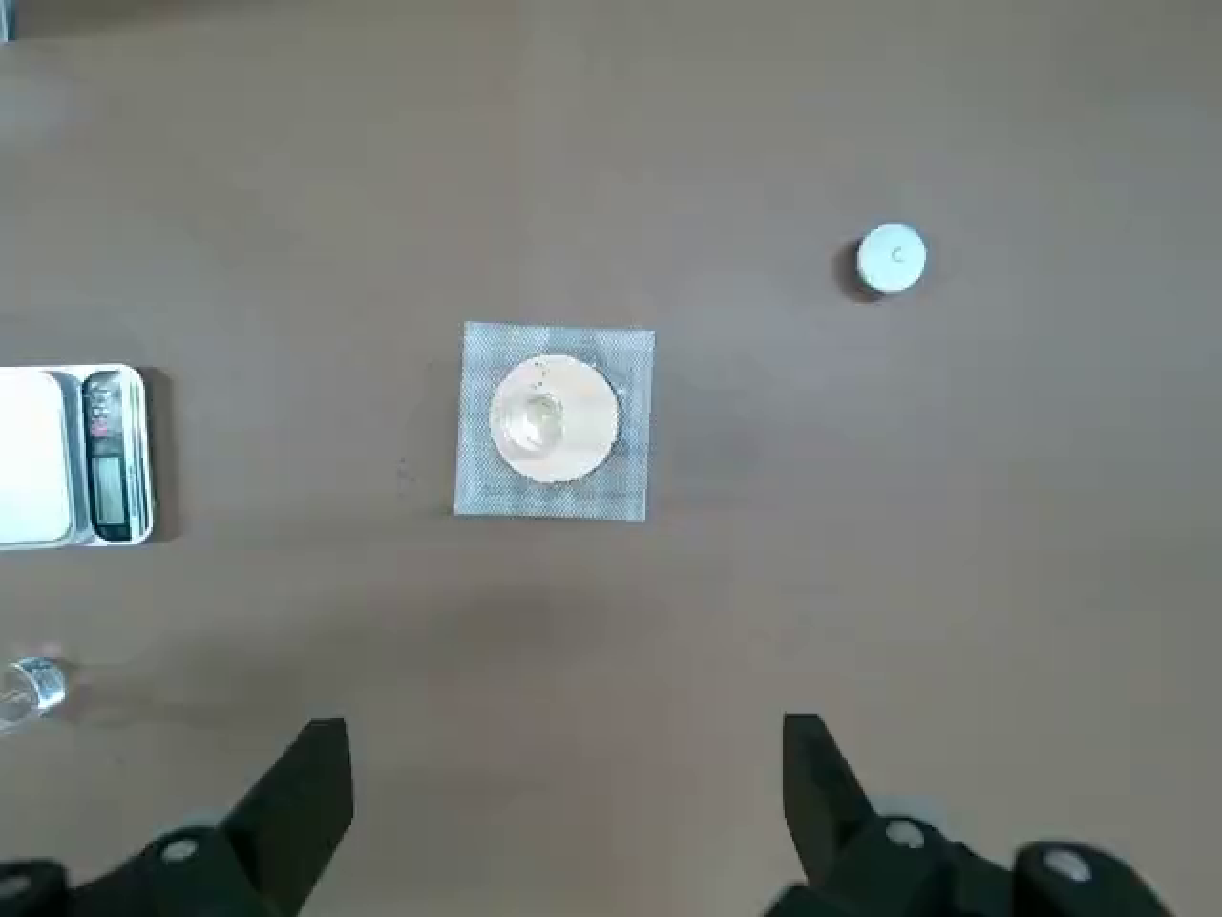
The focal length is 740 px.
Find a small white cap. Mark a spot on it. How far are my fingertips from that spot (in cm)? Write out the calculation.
Where the fingertips would meet: pixel (572, 720), depth ≈ 15.6 cm
Small white cap: pixel (892, 253), depth ≈ 56.2 cm
Ahead = object depth - fingertip depth = 56.2 - 15.6 = 40.6 cm
Right of the fingertips ≈ 22.2 cm
Down from the fingertips ≈ -21.4 cm
Total distance = sqrt(ahead^2 + right^2 + down^2) = sqrt(40.6^2 + 22.2^2 + (-21.4)^2) = 51.0 cm
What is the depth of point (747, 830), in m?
0.621
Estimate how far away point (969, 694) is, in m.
0.608
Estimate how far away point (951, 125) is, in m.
0.580
